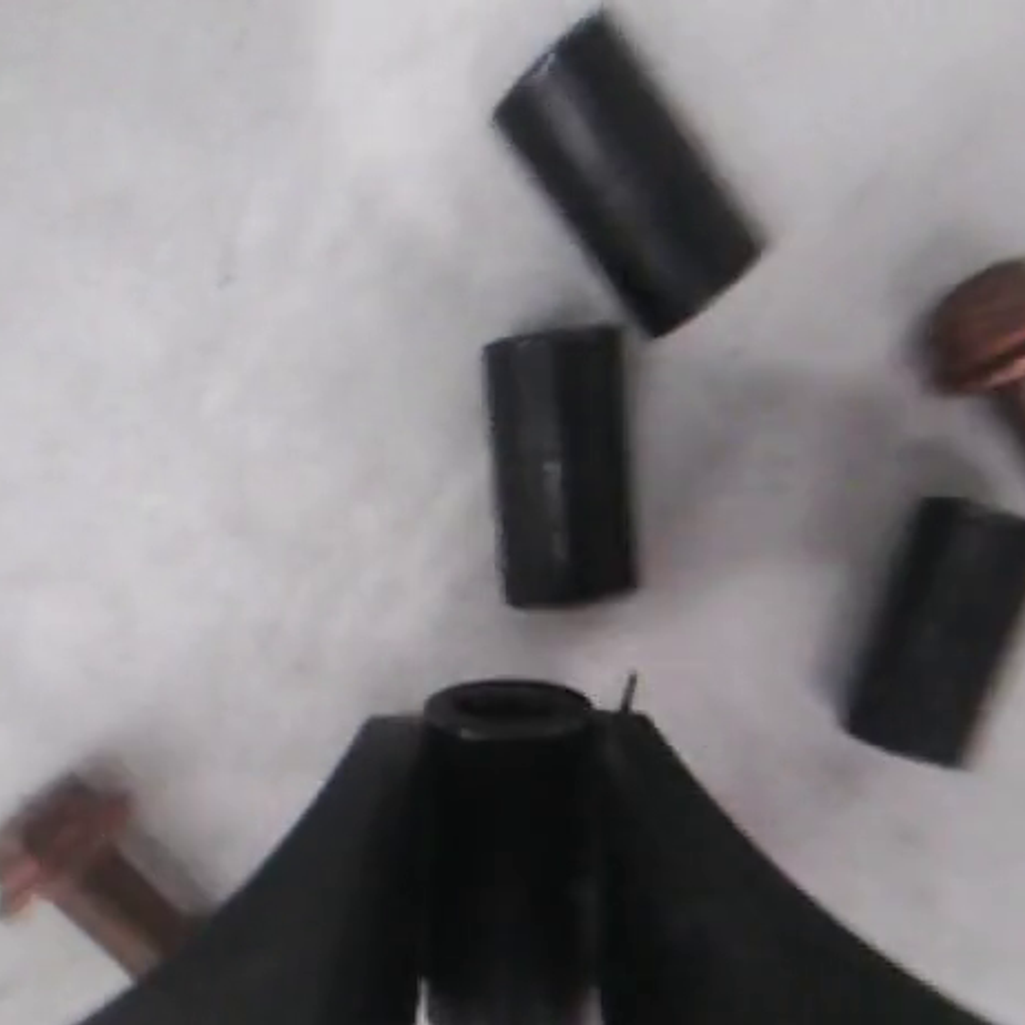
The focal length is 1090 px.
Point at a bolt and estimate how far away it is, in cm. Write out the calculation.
Location: (58, 855)
Endpoints: (33, 799), (120, 966)
Size in the image = √((120 − 33)² + (966 − 799)²) = 188 px
Real size ≈ 2.6 cm
Depth = focal length × real size / size in the image = 1090 × 2.6 / 188 = 15.1 cm
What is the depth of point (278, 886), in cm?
8.2
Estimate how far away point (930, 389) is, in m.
0.17
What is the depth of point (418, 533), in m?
0.16
